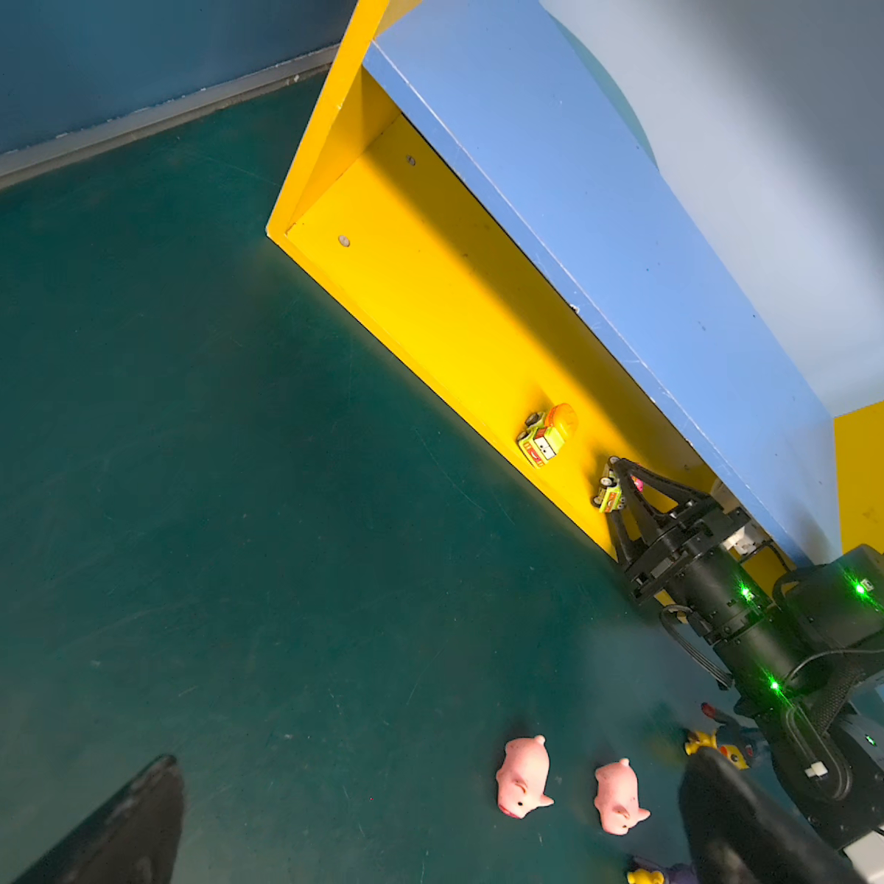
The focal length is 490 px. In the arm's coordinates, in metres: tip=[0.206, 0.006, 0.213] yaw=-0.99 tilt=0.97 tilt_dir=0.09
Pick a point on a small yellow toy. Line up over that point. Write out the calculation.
Small yellow toy: at (549, 428)
Spot straight below the gripper: (207, 708)
Gap right in the picture: about 0.218 m
Gap up in the picture: about 0.184 m
Picture right, in the arm's axes = (cos(yaw), sin(yaw)) = (cos(-0.99), sin(-0.99)) = (0.549, -0.836)
Picture up, in the arm's axes = (-sin(yaw), cos(yaw)) = (0.836, 0.549)
Move = gap right * picture right + gap up * picture up = 0.218 * (0.549, -0.836) + 0.184 * (0.836, 0.549) = (0.274, -0.081) m
Goal = tip + move = (0.206, 0.006) + (0.274, -0.081) = (0.480, -0.075) m
Distance to move = sqrt(0.274^2 + (-0.081)^2) = 0.286 m
Already lined up (within 0.02 m)? 0.286 >= 0.02, so no
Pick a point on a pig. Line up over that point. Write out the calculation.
Pig: at (520, 778)
Spot straight below the gripper: (207, 708)
Gap right in the picture: about 0.193 m
Gap up in the picture: about -0.045 m
Picture right, in the arm's axes = (cos(yaw), sin(yaw)) = (cos(-0.99), sin(-0.99)) = (0.549, -0.836)
Picture up, in the arm's axes = (-sin(yaw), cos(yaw)) = (0.836, 0.549)
Move = gap right * picture right + gap up * picture up = 0.193 * (0.549, -0.836) + (-0.045) * (0.836, 0.549) = (0.068, -0.186) m
Goal = tip + move = (0.206, 0.006) + (0.068, -0.186) = (0.274, -0.180) m
Distance to move = sqrt(0.068^2 + (-0.186)^2) = 0.198 m
Already lined up (within 0.02 m)? 0.198 >= 0.02, so no
